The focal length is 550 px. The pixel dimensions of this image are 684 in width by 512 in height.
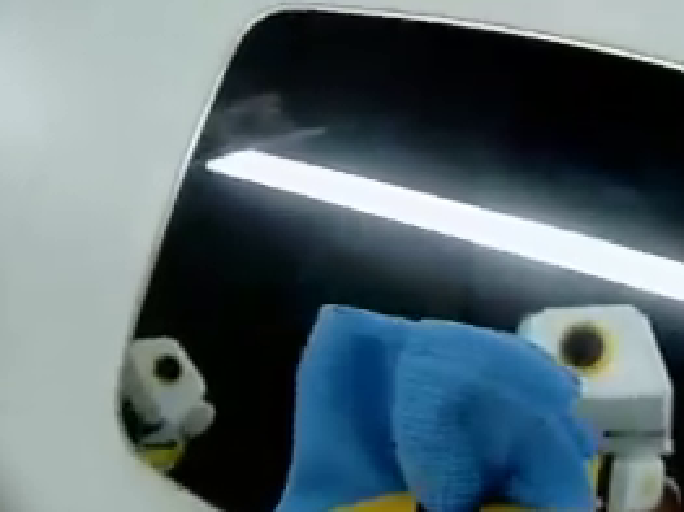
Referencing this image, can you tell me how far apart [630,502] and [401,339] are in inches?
2.64

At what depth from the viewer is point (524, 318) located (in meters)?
0.129

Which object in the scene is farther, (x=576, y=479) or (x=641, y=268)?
(x=641, y=268)

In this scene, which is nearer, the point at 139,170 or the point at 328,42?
the point at 328,42

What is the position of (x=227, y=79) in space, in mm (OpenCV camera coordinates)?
(-41, -61, 182)

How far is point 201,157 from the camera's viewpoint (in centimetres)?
18.0

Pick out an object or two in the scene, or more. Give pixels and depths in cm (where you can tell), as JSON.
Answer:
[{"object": "blue cleaning cloth", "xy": [430, 411], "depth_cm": 10.1}, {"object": "dark rectangular mirror", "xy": [599, 178]}]

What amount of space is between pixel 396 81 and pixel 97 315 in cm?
13.8

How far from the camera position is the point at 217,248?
0.170 metres

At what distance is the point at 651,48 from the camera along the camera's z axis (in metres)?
0.128

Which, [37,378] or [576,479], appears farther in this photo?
[37,378]

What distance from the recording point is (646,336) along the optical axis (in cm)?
11.2

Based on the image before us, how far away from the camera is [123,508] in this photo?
0.584ft

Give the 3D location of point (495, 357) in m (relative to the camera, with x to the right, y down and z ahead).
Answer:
(0.030, 0.020, 0.105)

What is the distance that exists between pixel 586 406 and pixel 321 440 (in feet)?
0.201

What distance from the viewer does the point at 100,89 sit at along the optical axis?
0.721 feet

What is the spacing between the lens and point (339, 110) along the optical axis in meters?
0.160

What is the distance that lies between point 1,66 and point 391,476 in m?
0.321
